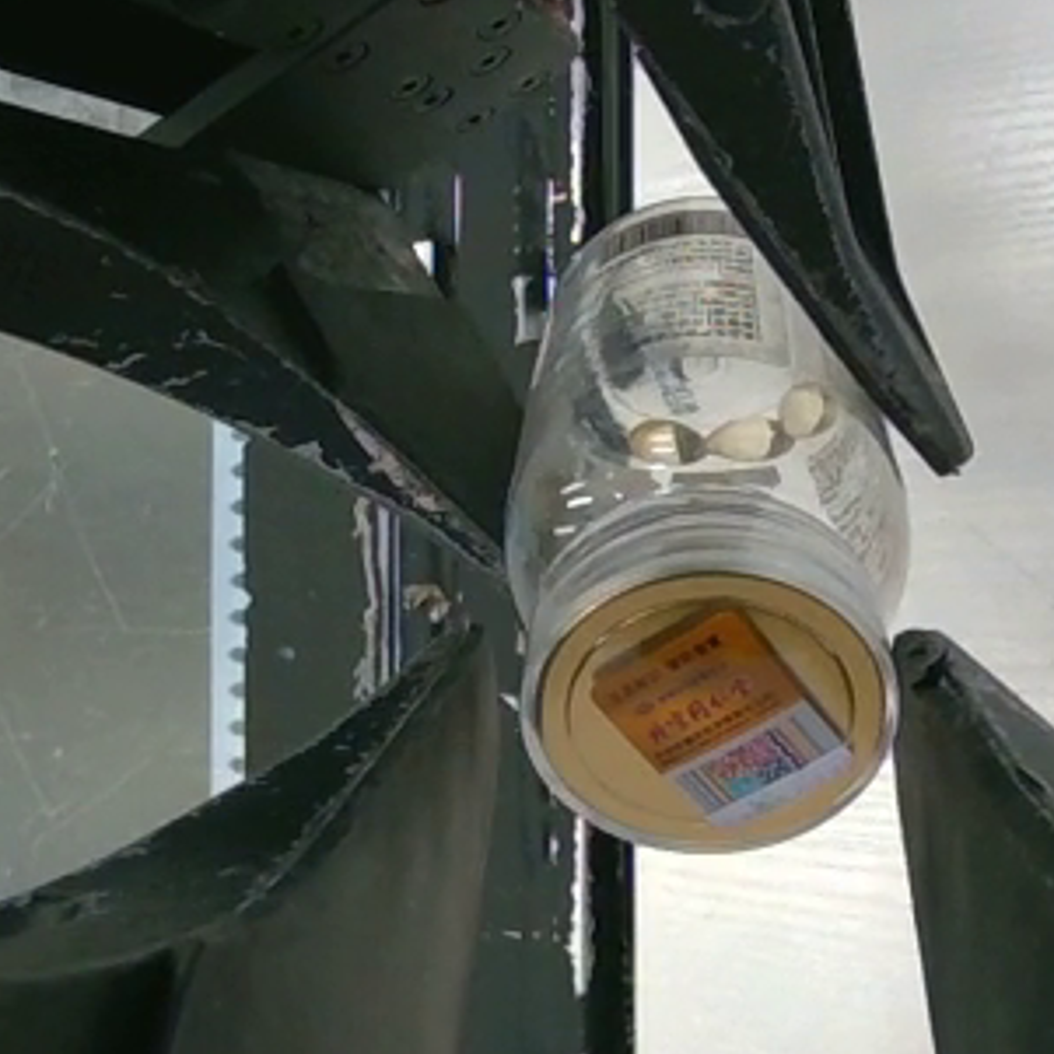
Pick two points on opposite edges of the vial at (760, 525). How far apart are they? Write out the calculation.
True size ≈ 4.7 cm
Edges: (509, 525), (905, 525)
Apparent size = 905 − 509 = 396 px
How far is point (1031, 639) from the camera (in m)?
0.310
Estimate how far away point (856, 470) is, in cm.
15.7
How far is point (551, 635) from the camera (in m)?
0.137
